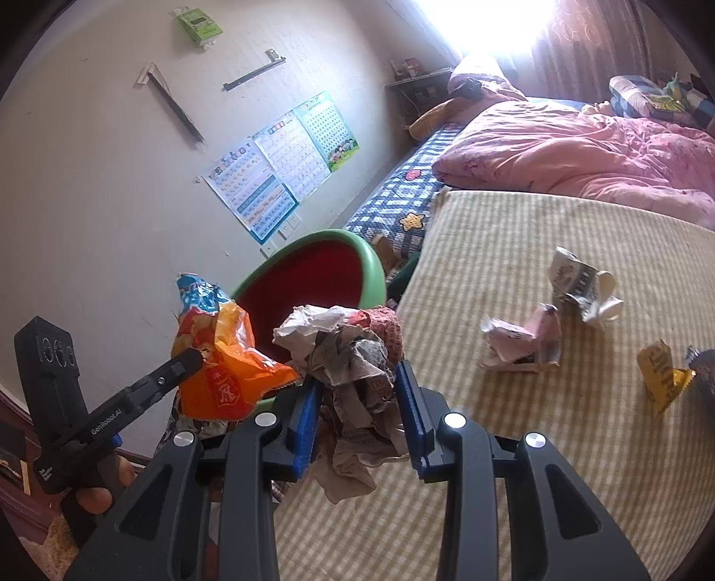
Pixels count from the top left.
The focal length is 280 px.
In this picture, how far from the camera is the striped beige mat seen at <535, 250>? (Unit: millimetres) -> About 247 millimetres from the camera.
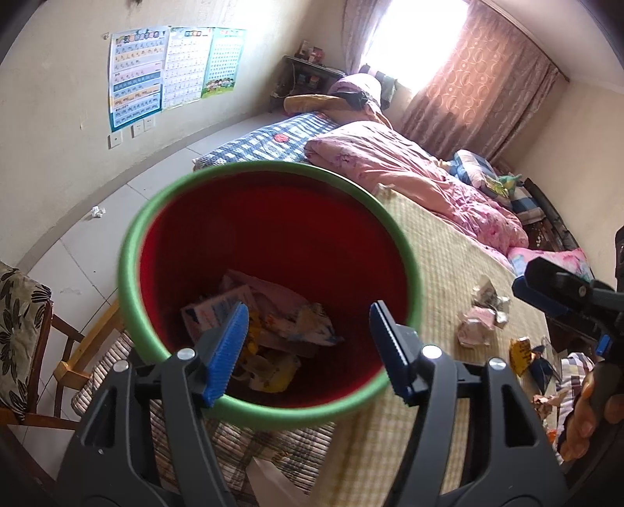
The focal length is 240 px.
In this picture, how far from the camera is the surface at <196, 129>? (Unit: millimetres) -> About 1586 millimetres from the camera.
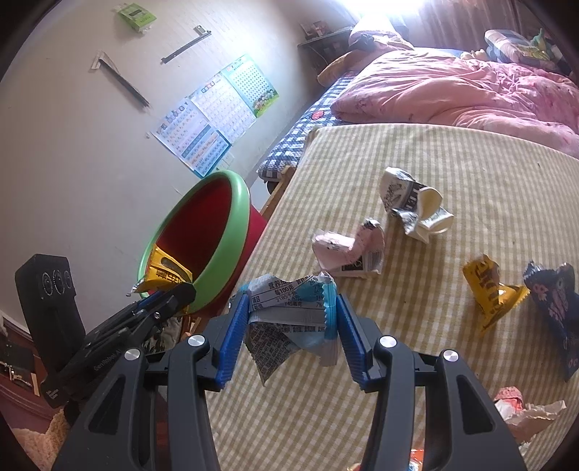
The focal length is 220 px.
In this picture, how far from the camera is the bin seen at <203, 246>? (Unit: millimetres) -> About 452 millimetres from the camera.
